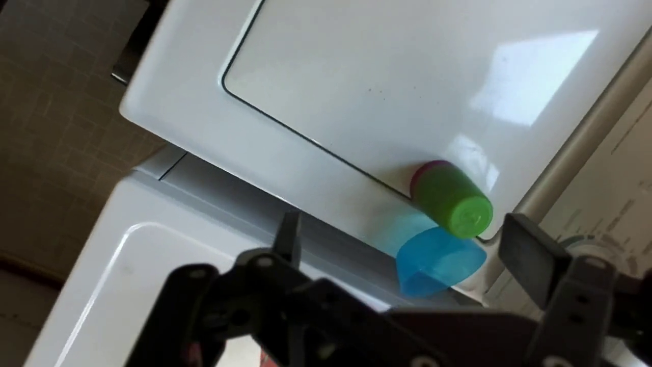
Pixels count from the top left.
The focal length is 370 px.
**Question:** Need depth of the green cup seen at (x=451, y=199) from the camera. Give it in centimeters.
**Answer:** 42 cm

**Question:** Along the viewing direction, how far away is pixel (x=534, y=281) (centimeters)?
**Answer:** 13 cm

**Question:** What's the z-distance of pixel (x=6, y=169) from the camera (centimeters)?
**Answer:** 134 cm

